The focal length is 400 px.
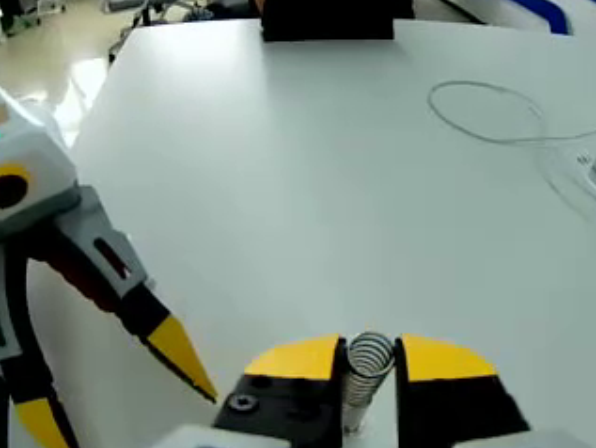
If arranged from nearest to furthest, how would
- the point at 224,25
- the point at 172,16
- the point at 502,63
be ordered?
the point at 502,63, the point at 224,25, the point at 172,16

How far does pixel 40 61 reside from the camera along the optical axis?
7.501ft

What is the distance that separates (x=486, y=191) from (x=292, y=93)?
26.0cm

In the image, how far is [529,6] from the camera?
224.7 cm

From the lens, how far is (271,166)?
0.374 metres

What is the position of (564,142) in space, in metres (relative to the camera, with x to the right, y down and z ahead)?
(0.341, -0.095, 0.418)

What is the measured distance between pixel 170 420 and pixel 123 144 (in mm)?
288

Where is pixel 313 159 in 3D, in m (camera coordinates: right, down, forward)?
(0.014, -0.063, 0.382)

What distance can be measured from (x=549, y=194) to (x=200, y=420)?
0.376 meters

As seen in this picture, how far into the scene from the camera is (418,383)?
84 mm

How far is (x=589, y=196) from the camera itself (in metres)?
0.346

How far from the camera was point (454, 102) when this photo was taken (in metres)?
0.470

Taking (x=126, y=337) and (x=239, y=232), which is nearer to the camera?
(x=126, y=337)

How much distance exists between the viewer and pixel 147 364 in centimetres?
23.7

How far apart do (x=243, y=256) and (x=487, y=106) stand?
38.3cm

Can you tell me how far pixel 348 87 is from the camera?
48.6 centimetres

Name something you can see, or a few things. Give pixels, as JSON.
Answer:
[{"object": "spring", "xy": [369, 381]}]

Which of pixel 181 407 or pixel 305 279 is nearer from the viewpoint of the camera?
pixel 181 407
